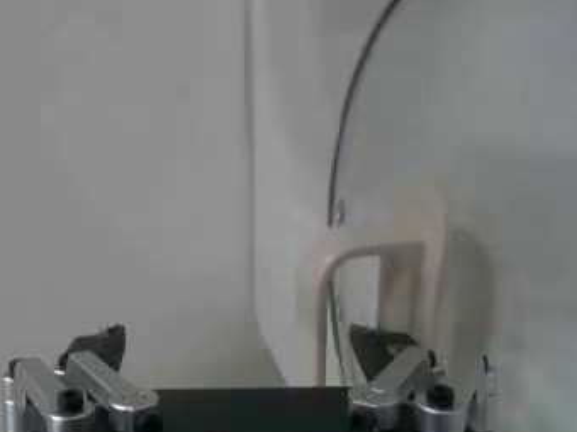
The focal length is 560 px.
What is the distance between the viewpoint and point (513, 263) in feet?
0.691

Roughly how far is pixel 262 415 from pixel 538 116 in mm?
130

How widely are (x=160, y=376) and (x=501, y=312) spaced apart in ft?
1.585

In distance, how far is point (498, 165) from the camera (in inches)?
8.42

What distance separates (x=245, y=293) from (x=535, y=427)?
1.438 feet

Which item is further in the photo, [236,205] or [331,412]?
[236,205]

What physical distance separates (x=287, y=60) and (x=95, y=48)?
197 millimetres

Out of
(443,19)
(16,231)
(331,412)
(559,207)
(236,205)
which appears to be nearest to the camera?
(331,412)

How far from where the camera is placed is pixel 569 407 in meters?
0.193

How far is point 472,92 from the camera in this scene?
223 millimetres

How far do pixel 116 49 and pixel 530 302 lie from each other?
0.437 metres

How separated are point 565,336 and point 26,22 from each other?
0.488 m

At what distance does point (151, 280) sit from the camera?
58.7 cm

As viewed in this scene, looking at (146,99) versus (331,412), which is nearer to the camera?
(331,412)

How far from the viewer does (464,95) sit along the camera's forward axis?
9.02 inches

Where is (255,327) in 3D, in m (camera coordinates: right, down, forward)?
(-0.040, 0.128, 0.641)

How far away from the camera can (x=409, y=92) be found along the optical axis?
10.46 inches

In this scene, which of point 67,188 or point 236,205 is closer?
point 67,188

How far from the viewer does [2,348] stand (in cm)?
55.7

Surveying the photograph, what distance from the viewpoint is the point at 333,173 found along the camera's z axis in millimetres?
363

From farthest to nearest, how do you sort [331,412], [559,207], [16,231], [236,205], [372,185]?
[236,205]
[16,231]
[372,185]
[559,207]
[331,412]

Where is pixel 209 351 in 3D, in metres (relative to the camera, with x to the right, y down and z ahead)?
(-0.091, 0.154, 0.632)

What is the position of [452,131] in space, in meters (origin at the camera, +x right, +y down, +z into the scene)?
(0.066, -0.035, 0.239)
